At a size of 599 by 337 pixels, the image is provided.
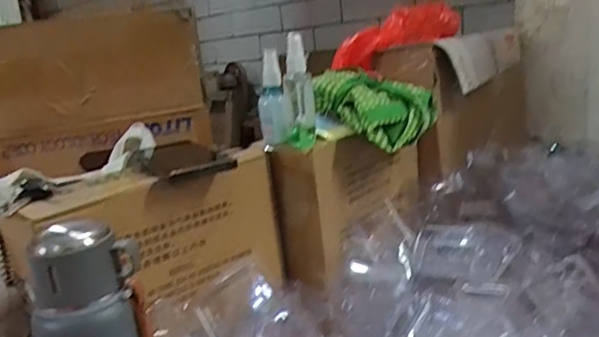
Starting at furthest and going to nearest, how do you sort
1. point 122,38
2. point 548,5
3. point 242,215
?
point 548,5, point 122,38, point 242,215

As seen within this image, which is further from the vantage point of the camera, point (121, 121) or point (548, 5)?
point (548, 5)

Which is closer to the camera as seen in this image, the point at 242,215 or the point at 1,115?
the point at 242,215

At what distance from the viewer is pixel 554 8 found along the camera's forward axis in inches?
39.43

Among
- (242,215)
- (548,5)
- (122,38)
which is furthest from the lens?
(548,5)

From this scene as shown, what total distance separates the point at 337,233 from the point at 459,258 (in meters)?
0.158

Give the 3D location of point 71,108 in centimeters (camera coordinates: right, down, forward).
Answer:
(-33.1, -8.8, 76.8)

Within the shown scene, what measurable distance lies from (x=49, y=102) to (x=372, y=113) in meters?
0.479

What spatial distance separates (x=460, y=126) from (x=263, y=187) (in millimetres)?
389

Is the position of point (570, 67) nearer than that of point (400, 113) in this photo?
No

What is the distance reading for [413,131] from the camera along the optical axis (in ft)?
2.182

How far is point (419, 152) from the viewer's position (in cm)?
84.3

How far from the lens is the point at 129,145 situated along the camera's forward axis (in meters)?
0.697

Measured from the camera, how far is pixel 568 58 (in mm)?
1006

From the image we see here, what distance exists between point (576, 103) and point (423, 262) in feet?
1.836

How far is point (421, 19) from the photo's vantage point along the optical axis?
0.854m

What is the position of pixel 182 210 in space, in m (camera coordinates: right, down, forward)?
(-0.130, 0.046, 0.585)

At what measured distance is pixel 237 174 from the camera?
0.631 metres

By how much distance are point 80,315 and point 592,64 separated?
963mm

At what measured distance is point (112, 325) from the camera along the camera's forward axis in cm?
41.2

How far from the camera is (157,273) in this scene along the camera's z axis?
58.0 centimetres

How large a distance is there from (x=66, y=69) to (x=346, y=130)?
1.337 feet

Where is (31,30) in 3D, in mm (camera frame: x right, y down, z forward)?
(-364, -187, 717)
